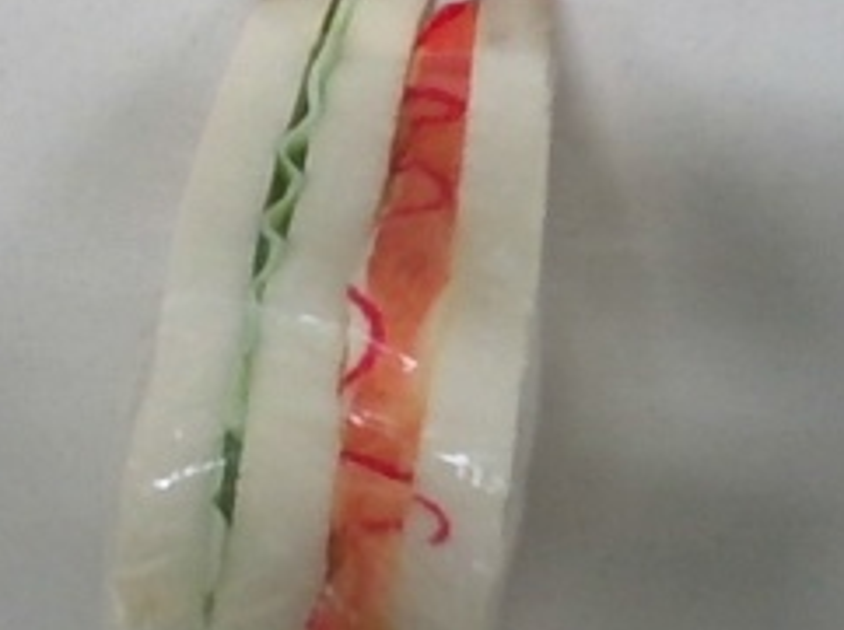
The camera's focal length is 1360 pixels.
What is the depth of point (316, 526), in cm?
14.9
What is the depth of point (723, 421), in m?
0.229
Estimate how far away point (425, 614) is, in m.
0.151
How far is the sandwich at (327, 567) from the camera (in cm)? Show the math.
Actual span: about 4.4 cm
Endpoints: (114, 537), (503, 592)
Span in pixels = sqrt((503 - 114)^2 + (592 - 537)^2) = 393 px
Distance from the camera = focal length * actual span / span in pixels = 1360 * 4.4 / 393 = 15.2 cm
